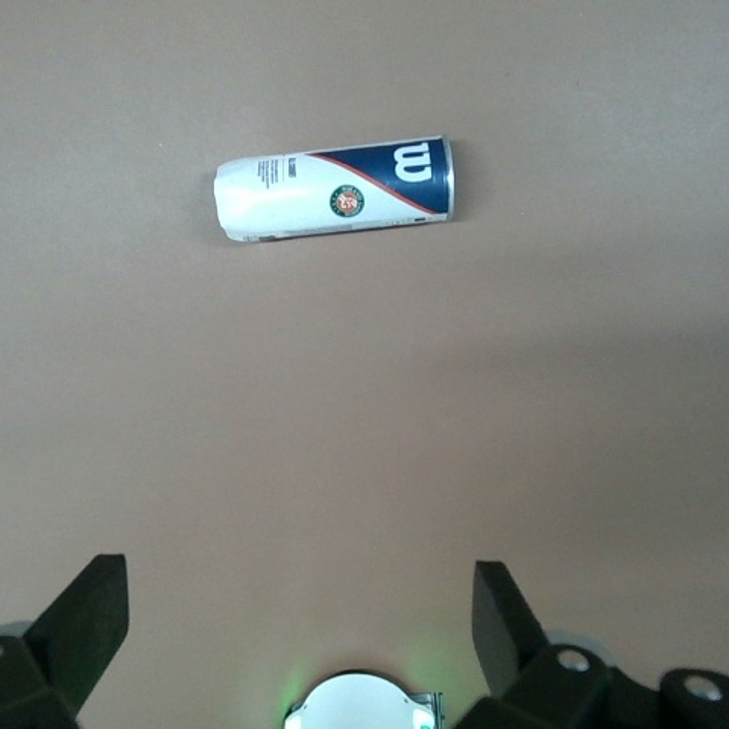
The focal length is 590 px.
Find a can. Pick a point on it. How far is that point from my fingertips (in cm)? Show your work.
Where the fingertips would meet: at (301, 593), depth ≈ 16.4 cm
Can: at (389, 183), depth ≈ 50.7 cm
Forward = object depth - fingertip depth = 50.7 - 16.4 = 34.3 cm
Right of the fingertips ≈ 5.4 cm
Down from the fingertips ≈ -22.4 cm
Distance = √(forward² + right² + down²) = √(34.3² + 5.4² + (-22.4)²) = 41.3 cm
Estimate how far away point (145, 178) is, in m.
0.58
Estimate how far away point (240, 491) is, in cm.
66.9
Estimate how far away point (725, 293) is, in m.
0.59
